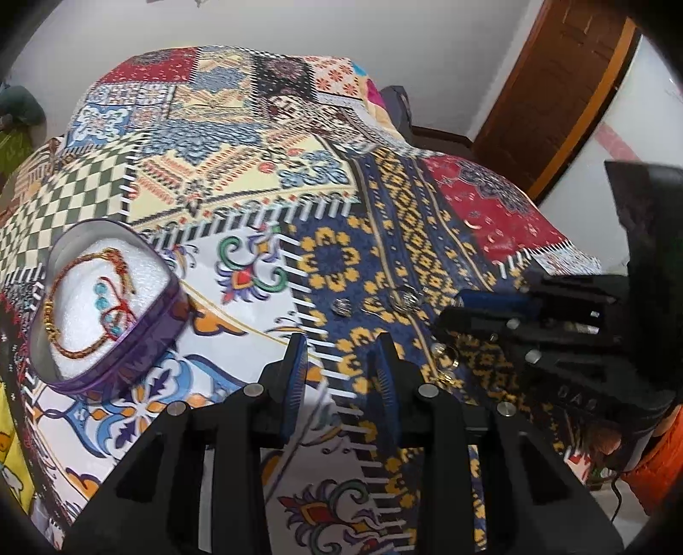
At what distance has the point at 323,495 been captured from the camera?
89mm

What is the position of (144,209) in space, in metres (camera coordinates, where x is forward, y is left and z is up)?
(0.140, 0.137, 0.045)

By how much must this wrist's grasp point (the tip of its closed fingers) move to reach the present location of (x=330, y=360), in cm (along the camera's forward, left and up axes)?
(0.2, 0.6, -1.0)

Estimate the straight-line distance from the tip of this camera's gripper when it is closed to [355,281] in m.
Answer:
0.054

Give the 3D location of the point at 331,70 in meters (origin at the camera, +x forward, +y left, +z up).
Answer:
(0.513, 0.027, 0.514)

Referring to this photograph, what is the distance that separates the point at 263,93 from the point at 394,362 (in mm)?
549

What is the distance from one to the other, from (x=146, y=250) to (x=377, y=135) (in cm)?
47.0

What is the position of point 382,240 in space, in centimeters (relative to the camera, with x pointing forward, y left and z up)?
(18.8, -2.9, 2.5)

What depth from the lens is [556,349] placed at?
0.288 feet

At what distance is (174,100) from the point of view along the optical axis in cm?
34.3

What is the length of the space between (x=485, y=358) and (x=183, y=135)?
0.291m

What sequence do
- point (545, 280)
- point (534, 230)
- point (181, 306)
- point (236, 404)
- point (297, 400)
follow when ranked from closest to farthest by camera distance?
point (236, 404)
point (297, 400)
point (181, 306)
point (545, 280)
point (534, 230)

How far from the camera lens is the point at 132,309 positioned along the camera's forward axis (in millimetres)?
95

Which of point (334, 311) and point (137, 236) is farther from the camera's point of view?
point (334, 311)

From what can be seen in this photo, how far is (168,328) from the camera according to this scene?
0.353ft

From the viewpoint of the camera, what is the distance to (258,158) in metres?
0.179

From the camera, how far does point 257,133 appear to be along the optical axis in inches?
7.82

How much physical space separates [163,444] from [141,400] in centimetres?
6.1

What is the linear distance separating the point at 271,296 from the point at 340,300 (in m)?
0.042

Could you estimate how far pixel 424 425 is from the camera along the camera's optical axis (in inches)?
2.61

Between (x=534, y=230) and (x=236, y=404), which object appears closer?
(x=236, y=404)

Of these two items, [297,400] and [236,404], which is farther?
[297,400]

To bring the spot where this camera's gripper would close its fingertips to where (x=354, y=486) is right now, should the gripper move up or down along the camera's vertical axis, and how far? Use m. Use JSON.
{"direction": "down", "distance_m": 0.066}

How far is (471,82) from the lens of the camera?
1.340 metres

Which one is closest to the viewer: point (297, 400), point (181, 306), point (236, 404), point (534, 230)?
point (236, 404)

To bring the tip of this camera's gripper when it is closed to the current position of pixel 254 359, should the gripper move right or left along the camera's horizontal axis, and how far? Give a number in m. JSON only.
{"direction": "left", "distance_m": 0.044}

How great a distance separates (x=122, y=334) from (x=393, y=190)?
0.670 feet
